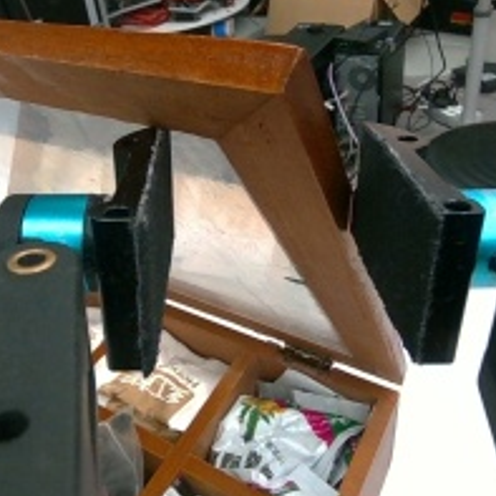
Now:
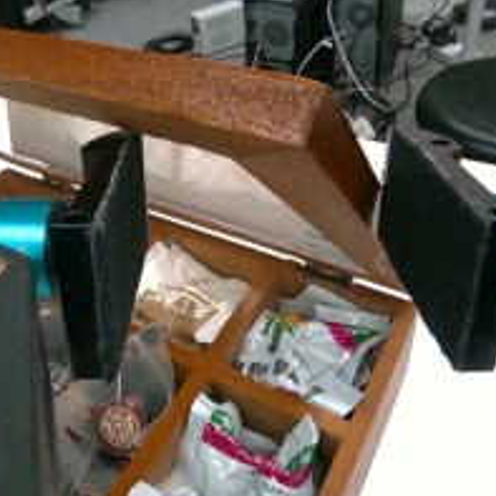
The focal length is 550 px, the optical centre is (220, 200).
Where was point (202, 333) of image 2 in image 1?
[176, 420]
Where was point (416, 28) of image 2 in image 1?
[417, 91]
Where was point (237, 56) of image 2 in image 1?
hidden
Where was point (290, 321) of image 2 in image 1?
[267, 408]
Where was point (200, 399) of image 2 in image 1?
[168, 493]
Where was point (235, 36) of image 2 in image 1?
hidden
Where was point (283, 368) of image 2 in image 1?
[255, 462]
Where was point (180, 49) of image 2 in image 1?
hidden
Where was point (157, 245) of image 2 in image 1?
hidden
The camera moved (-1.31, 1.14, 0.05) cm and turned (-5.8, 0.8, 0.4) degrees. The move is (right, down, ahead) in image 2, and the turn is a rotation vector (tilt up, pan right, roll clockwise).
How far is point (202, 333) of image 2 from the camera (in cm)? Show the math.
Match in image 1: (176, 420)
Lens distortion: small
Without the rotation = (176, 420) rotated by (5.8, -0.8, -0.4) degrees = (171, 358)
Disparity in x = 171 - 202 = -31 px
Pixels from centre = 171 - 220 = -49 px
Depth = (focal length * move right - pixels from centre * move ahead) / disparity = (550 * (-1.31) - (-49) * 0.05) / (-31) = (-720.5 - (-2.45)) / (-31) = -718.05 / (-31) = 23.2 cm
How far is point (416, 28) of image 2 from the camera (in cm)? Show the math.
Match in image 1: (417, 91)
Lens distortion: small
Without the rotation = (417, 91) rotated by (5.8, -0.8, -0.4) degrees = (412, 31)
Disparity in x = 412 - 416 = -4 px, too small to triangulate
Depth by eye ≈ 197.1 cm
